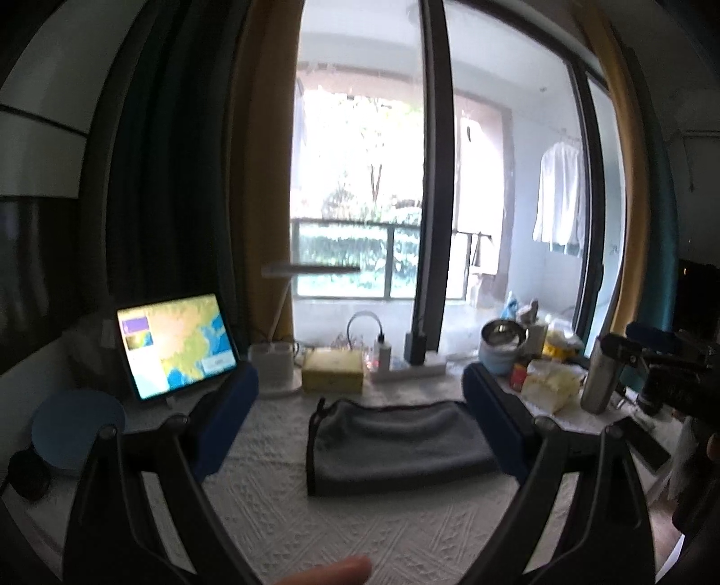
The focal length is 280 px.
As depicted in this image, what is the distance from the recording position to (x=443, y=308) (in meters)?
0.768

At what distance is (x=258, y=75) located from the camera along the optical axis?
1.399ft

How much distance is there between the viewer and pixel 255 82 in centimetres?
43.2

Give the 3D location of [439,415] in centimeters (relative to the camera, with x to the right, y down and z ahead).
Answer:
(14.0, 21.3, 42.6)

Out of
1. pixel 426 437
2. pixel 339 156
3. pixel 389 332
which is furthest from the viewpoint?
pixel 389 332

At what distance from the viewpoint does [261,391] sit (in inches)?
18.41

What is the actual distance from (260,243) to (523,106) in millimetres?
1330

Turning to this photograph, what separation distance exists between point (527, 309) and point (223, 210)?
2.425 ft

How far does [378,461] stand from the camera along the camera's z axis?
1.062 ft

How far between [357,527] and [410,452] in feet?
0.485

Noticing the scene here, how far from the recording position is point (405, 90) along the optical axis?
64.8 centimetres

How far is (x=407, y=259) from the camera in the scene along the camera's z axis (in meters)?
0.776

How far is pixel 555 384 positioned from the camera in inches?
16.34

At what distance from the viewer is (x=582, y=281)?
936 mm

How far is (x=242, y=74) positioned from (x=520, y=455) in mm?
673

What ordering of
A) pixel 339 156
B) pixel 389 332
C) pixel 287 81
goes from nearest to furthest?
1. pixel 287 81
2. pixel 339 156
3. pixel 389 332

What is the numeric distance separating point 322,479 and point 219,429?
0.871ft

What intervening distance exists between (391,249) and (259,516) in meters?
0.684

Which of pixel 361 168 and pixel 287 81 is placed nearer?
pixel 287 81

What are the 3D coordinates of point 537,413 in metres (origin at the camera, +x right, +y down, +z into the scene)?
(0.349, 0.237, 0.416)

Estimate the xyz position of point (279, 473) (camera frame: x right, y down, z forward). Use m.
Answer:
(-0.103, 0.239, 0.295)

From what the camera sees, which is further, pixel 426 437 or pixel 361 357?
pixel 361 357

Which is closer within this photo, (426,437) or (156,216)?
(426,437)
